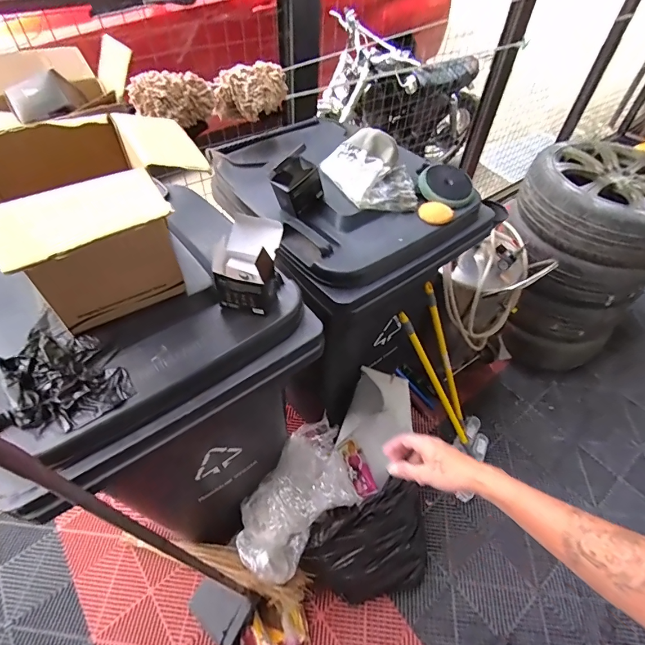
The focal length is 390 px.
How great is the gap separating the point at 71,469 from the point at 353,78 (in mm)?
2470

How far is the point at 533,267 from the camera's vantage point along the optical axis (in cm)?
142.6

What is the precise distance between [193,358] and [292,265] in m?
0.329

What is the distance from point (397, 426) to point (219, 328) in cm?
72.7

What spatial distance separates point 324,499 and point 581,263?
124.2cm

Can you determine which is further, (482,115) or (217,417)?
(482,115)

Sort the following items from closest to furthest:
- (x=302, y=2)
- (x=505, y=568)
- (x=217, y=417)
1. (x=217, y=417)
2. (x=302, y=2)
3. (x=505, y=568)

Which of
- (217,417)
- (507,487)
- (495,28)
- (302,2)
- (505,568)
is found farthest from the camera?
(495,28)

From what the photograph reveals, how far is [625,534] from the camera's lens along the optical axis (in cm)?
39.9

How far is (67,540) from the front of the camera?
1.427 metres

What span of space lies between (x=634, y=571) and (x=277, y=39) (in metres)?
1.573

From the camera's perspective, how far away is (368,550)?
48.04 inches

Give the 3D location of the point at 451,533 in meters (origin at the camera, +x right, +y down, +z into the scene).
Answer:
(0.464, 0.760, 1.397)

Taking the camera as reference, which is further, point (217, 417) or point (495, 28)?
point (495, 28)

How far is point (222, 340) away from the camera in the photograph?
2.257 feet

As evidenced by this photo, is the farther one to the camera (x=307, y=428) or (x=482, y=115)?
(x=482, y=115)

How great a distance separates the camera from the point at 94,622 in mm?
1292

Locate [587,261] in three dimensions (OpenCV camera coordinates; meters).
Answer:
(0.966, -0.222, 1.410)

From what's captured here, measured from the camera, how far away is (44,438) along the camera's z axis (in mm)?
561

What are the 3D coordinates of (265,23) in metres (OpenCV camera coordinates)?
(-0.184, -0.973, 1.262)

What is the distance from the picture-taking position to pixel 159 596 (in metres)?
1.308

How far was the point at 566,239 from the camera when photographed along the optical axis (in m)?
1.414

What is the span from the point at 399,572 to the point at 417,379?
0.781 m
